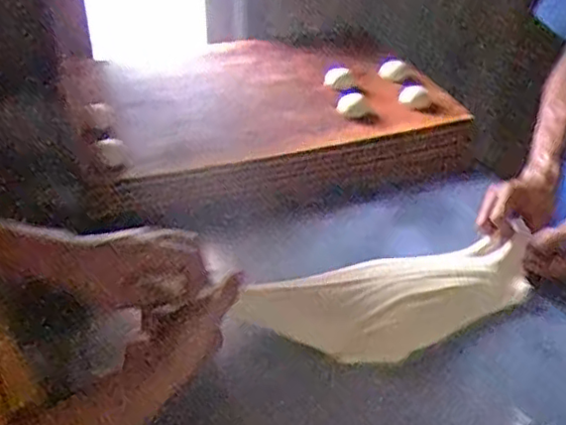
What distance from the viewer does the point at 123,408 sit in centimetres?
63.8

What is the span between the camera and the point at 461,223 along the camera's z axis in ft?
3.854

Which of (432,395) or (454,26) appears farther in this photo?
(454,26)

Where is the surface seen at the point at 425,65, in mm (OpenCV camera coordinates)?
(329, -340, 1516)

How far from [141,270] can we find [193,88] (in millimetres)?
583

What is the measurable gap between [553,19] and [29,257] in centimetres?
85.5

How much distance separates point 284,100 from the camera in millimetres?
1249

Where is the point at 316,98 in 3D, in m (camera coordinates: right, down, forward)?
(0.065, -0.218, 1.274)

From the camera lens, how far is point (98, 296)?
650 millimetres

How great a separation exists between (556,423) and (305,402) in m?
0.256

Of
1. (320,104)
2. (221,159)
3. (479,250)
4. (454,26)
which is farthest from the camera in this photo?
(454,26)

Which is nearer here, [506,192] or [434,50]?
[506,192]

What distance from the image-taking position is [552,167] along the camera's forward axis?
906 millimetres

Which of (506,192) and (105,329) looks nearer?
(105,329)

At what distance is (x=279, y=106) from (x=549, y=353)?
0.685 metres

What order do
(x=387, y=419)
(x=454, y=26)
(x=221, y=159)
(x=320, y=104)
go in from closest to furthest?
(x=387, y=419) < (x=221, y=159) < (x=320, y=104) < (x=454, y=26)

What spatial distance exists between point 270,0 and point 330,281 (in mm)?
720

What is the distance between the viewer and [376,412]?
2.144ft

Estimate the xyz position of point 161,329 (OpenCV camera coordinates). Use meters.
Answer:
(-0.125, 0.120, 0.690)

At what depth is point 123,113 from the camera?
3.433 feet

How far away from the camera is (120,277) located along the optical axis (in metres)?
0.655

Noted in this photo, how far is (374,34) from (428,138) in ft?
1.282

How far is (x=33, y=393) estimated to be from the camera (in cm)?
62.5
